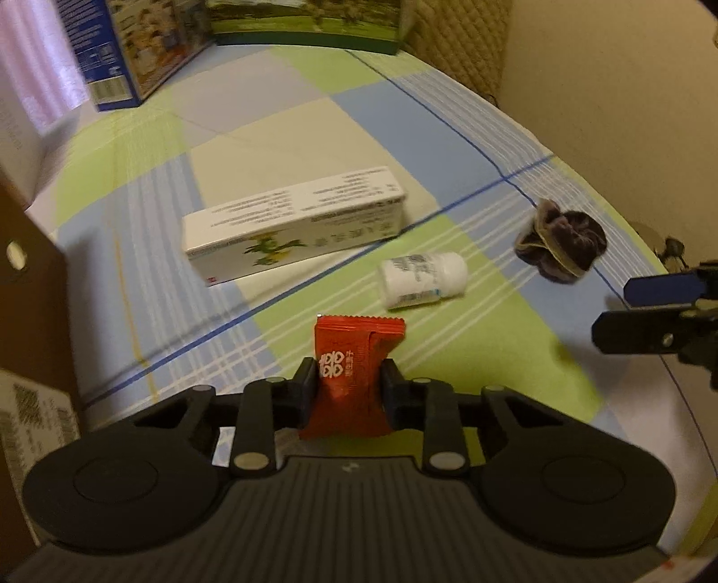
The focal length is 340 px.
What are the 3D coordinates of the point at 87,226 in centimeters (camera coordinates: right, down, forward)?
(-22.1, -4.7, 21.4)

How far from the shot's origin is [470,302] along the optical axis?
19.1 centimetres

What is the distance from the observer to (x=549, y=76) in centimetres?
56.7

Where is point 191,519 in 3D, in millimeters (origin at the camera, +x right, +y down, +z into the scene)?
(-26, 39, 40)

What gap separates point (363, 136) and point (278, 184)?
8.6 centimetres

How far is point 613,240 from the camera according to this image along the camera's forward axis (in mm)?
219

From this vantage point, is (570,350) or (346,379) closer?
(346,379)

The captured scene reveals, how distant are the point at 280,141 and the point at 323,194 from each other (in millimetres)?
116

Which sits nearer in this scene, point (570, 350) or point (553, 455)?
point (553, 455)

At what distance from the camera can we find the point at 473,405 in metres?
0.090

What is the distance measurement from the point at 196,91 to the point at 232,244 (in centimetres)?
26.8

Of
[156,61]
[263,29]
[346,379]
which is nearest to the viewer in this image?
[346,379]

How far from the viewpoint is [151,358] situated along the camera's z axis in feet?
0.552

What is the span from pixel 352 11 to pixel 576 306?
39.2cm

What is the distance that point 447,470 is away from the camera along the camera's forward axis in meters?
0.056

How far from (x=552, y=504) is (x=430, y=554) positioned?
0.94 inches

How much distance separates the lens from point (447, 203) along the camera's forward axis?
228 mm

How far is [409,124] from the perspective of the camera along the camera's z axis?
0.894 feet

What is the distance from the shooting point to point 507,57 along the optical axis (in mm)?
639

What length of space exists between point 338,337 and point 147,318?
0.123 meters

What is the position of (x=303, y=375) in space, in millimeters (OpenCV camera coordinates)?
(-19, 36, 127)

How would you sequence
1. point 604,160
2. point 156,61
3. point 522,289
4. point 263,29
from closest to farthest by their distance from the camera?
1. point 522,289
2. point 156,61
3. point 263,29
4. point 604,160

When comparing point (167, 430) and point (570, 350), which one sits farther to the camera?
point (570, 350)
